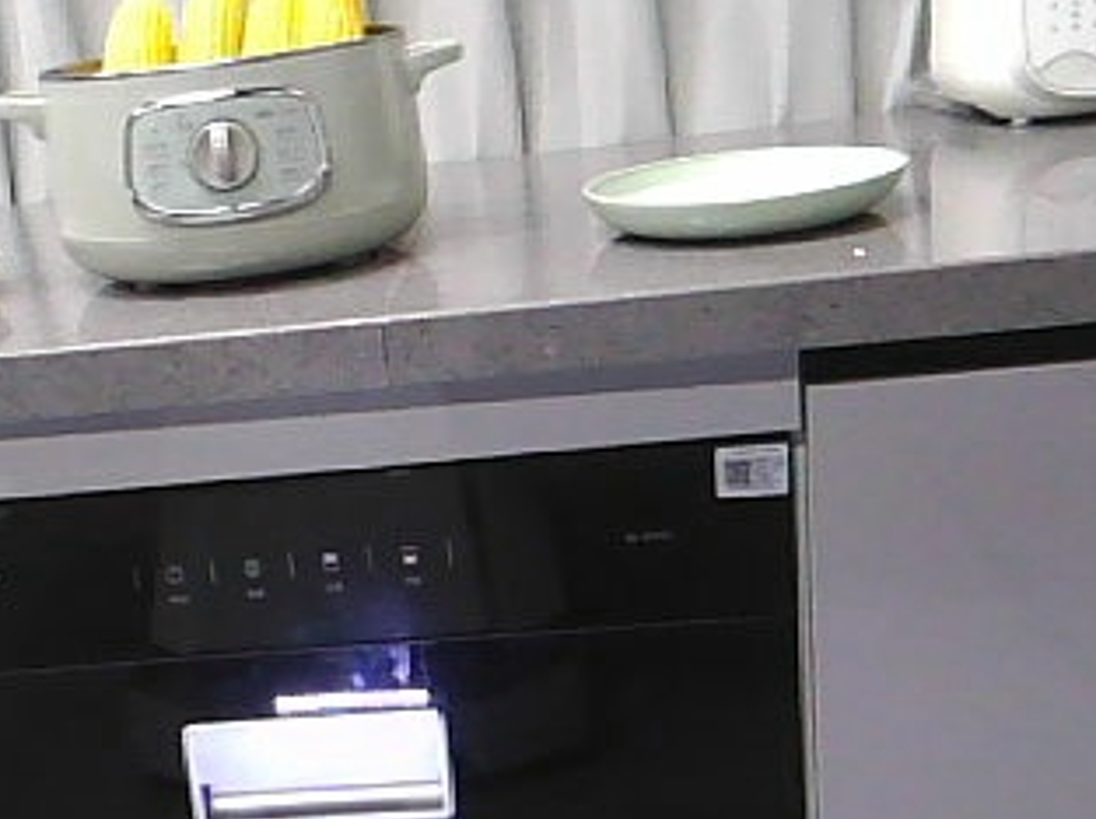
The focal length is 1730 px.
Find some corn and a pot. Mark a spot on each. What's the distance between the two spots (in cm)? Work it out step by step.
Corn: at (152, 33), depth ~ 115.6 cm
Pot: at (267, 162), depth ~ 101.9 cm
Gap in the image plane ~ 14.7 cm
Depth gap = 115.6 - 101.9 = 13.7 cm
Straight-line distance = sqrt(gap in the image plane**2 + depth gap**2) = sqrt(14.7**2 + 13.7**2) = 20.1 cm
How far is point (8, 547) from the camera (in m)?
1.03
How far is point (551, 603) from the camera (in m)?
1.02
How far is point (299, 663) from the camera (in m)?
1.05
